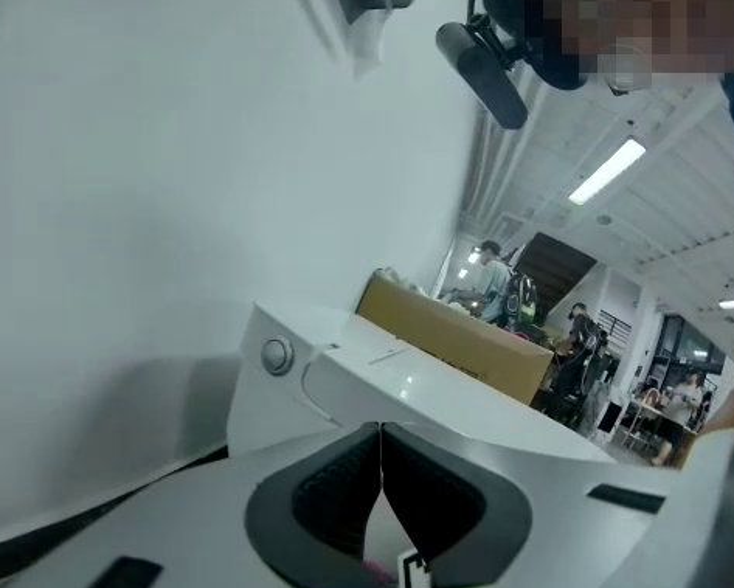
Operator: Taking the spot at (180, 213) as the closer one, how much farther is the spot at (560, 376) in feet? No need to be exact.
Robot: 7
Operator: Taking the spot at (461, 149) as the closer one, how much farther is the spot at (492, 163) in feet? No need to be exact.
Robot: 2
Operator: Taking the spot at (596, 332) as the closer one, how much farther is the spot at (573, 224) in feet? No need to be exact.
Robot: 2
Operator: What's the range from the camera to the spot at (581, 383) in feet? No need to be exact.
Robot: 7
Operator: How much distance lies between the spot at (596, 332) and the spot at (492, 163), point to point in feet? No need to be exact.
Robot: 8
